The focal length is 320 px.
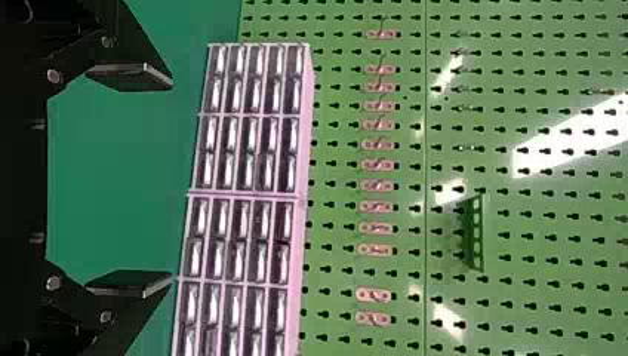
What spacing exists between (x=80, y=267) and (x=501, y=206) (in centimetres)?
78.7

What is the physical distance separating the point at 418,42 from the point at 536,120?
34.3 cm

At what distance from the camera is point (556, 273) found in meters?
0.687

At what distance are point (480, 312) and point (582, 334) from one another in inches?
8.53

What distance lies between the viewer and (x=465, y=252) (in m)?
0.700

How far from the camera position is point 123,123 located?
1.464 feet

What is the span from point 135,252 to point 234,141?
27.2cm

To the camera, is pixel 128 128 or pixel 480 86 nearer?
pixel 128 128

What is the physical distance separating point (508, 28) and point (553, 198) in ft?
1.420

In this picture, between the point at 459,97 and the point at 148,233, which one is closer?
the point at 148,233

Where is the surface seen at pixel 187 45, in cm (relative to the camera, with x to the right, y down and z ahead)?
(-24.3, -25.9, 60.5)

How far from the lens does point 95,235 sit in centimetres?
40.2

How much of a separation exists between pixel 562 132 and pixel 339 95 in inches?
20.92

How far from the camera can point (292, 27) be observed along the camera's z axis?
0.856 m

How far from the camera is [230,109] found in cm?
66.5

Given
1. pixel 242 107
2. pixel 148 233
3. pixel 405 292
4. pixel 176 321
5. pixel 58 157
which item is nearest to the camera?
pixel 58 157

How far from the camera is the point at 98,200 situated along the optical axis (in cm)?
40.5

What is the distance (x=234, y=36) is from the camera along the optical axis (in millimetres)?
843

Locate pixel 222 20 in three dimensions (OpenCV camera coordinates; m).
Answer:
(-0.223, -0.388, 0.767)

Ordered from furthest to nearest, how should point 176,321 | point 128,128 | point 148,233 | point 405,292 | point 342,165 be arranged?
point 342,165 > point 405,292 > point 176,321 > point 148,233 > point 128,128

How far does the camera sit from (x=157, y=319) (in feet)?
1.787

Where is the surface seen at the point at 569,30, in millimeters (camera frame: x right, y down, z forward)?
(630, -373, 783)

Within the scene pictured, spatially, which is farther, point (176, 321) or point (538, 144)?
point (538, 144)
